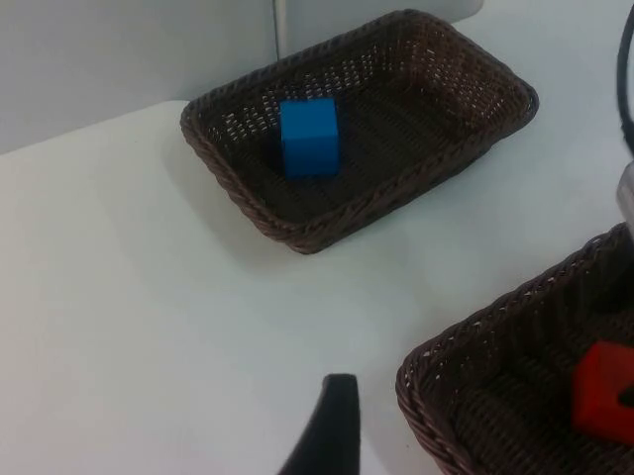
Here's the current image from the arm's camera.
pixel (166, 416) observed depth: 458 mm
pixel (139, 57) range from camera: 606 mm
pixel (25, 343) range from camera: 494 mm
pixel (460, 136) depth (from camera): 604 mm
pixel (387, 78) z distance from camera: 650 mm
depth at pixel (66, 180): 597 mm
